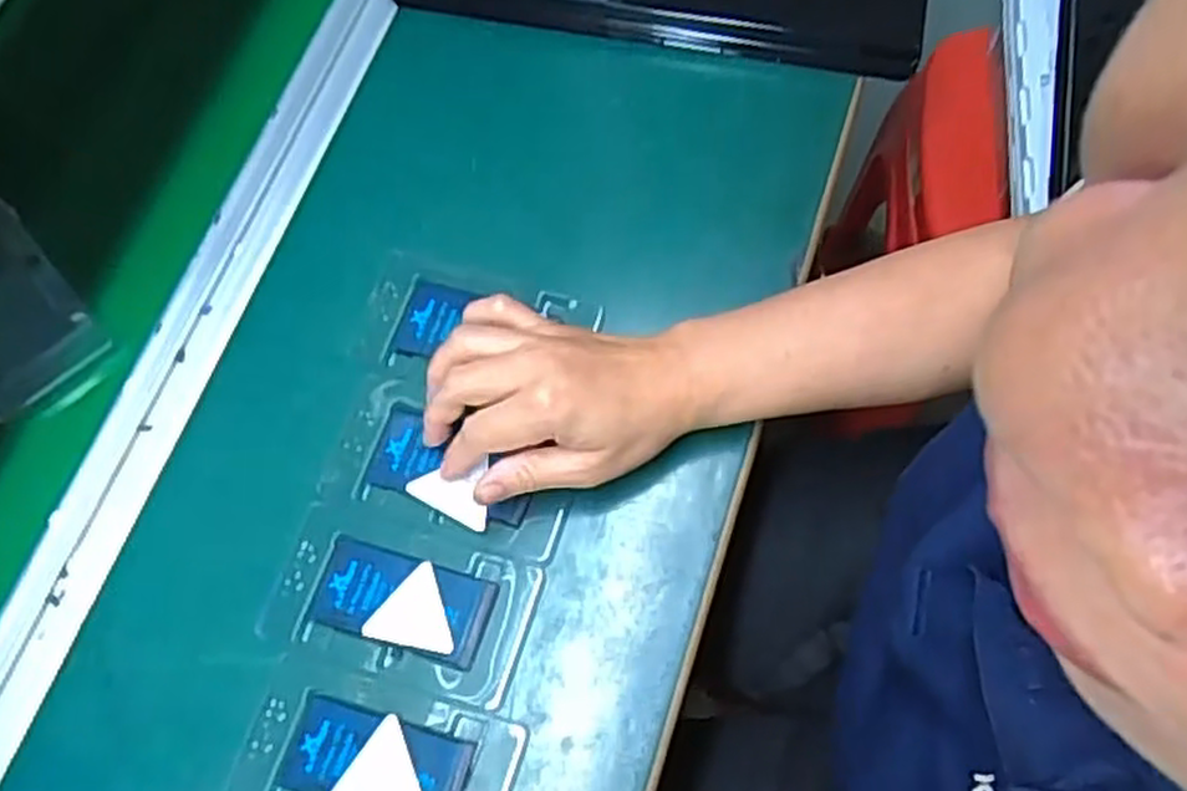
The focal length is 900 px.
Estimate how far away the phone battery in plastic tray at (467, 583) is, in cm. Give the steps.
Edges: (289, 560), (526, 634)
Actual size ≈ 12.6 cm
Apparent size = √((526 - 289)² + (634 - 560)²) = 248 px
Distance = focal length × actual size / apparent size = 900 × 12.6 / 248 = 45.7 cm
